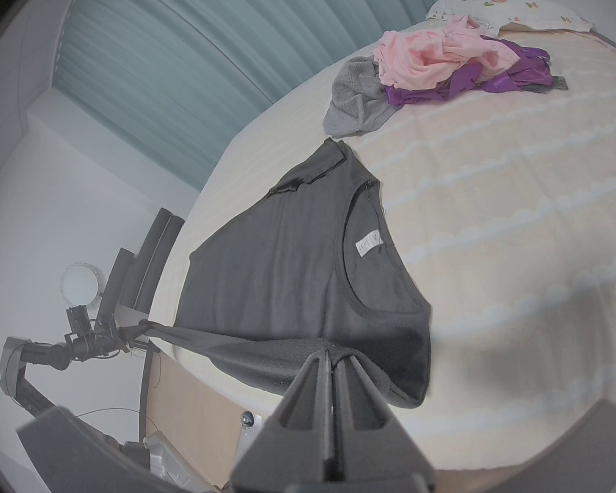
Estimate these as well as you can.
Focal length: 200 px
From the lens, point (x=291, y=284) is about 26.2 cm away.
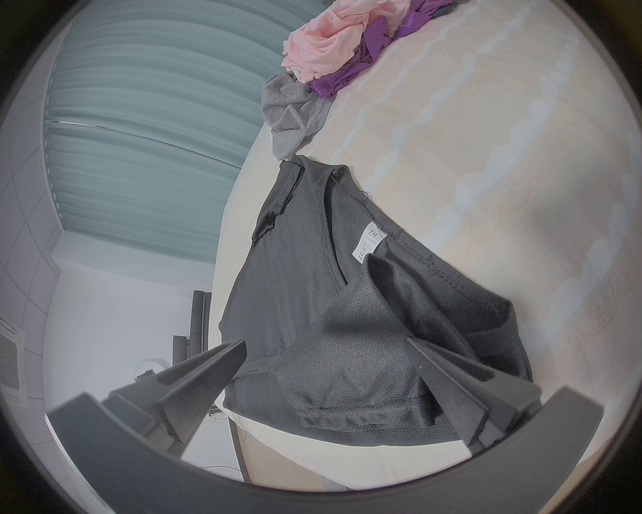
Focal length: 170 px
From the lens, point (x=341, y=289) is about 13.8 cm away.
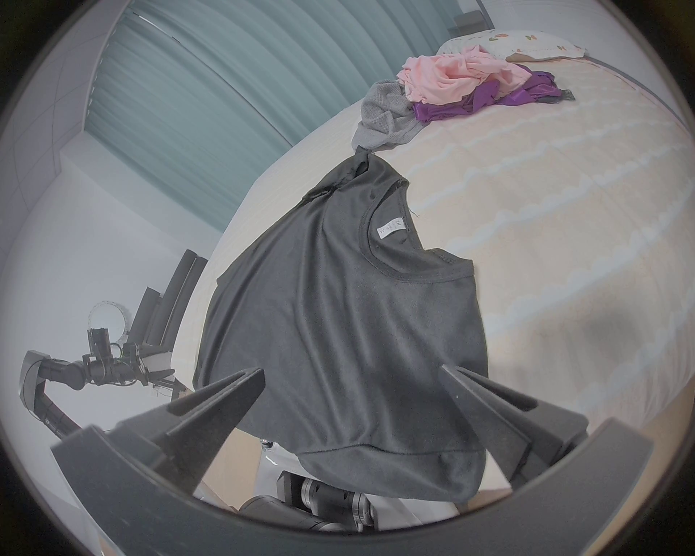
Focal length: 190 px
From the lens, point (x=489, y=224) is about 14.5 cm away.
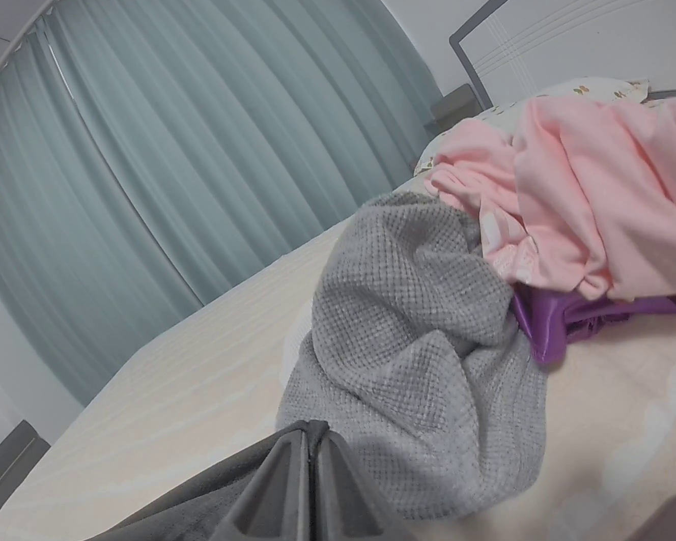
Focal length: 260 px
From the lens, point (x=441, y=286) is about 11.8 cm away.
